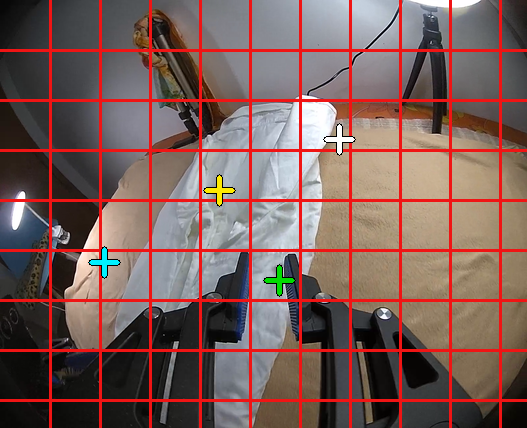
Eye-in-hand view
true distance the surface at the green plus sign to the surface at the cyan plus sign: 14.8in
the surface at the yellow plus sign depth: 11.1in
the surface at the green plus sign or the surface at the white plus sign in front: the surface at the green plus sign
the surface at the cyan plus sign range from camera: 12.5in
